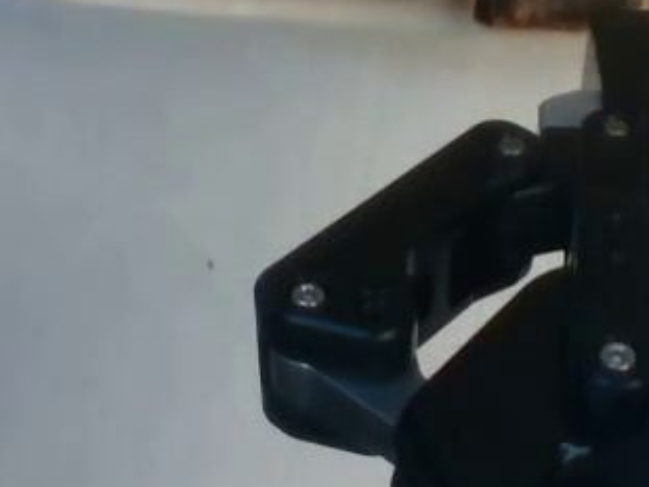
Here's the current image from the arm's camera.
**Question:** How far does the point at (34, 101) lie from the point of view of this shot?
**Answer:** 18.1 in

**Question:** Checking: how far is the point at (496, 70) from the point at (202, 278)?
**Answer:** 5.2 in

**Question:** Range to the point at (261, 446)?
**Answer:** 20.0 in

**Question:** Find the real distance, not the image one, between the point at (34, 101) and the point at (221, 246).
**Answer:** 3.2 in

